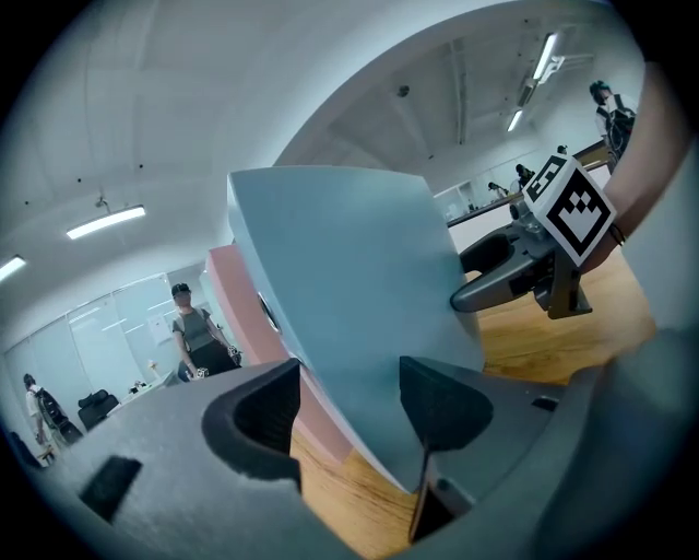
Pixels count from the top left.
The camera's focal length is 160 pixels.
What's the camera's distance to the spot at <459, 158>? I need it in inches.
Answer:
161.6
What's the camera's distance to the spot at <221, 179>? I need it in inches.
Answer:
78.5
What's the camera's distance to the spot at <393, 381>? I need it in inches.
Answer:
3.5
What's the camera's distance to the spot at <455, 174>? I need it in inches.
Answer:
173.3
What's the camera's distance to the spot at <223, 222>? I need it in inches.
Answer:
91.8
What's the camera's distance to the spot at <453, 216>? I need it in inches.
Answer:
202.0
